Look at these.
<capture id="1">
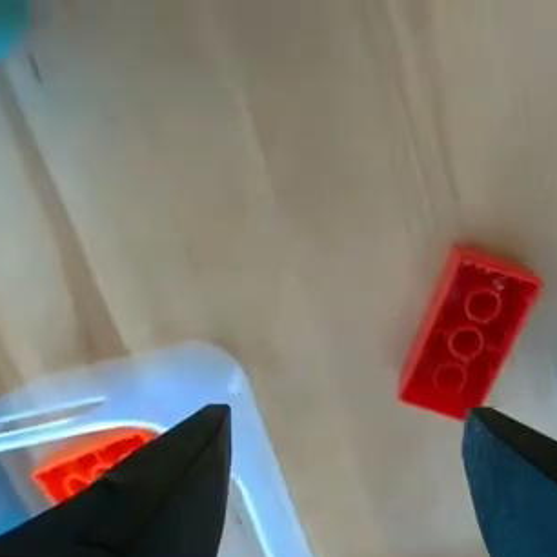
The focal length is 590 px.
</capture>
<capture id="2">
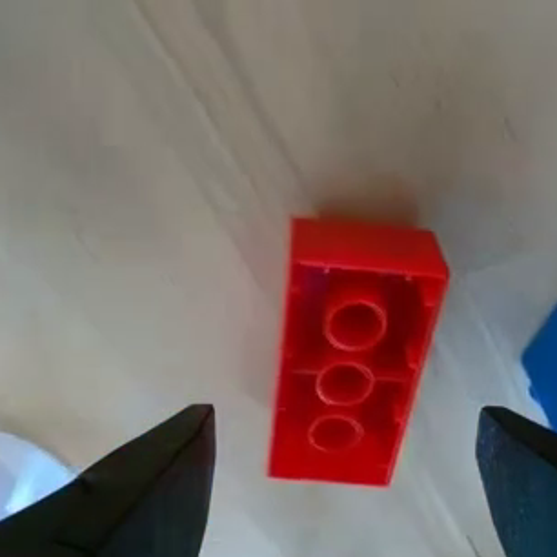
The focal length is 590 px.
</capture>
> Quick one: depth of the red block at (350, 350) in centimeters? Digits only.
12.7
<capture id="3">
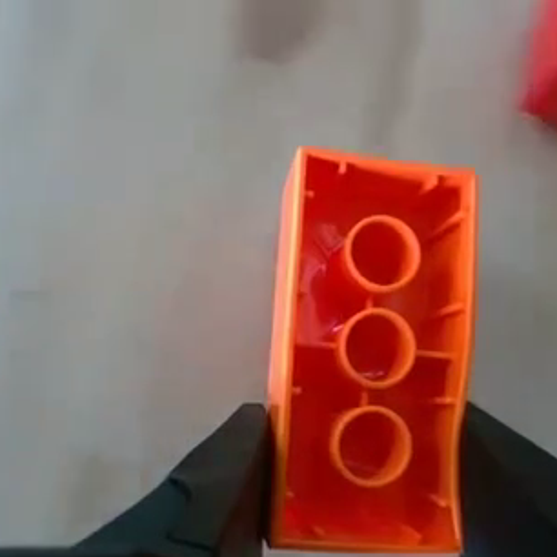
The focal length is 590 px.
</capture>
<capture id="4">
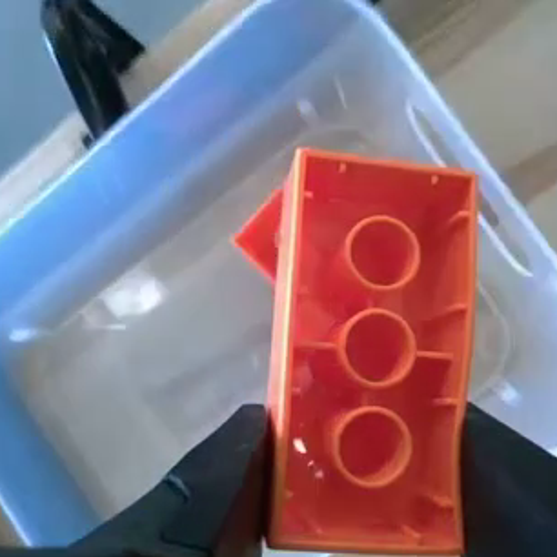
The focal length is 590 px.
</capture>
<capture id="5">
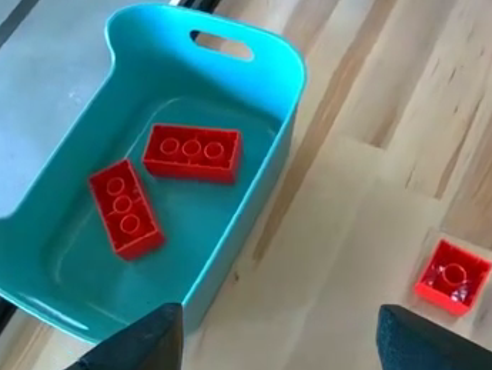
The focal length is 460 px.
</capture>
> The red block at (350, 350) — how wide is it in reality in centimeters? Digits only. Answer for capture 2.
3.1
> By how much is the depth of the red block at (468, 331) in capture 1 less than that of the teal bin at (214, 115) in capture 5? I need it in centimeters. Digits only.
12.5
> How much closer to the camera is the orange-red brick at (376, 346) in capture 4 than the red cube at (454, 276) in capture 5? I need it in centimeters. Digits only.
17.2
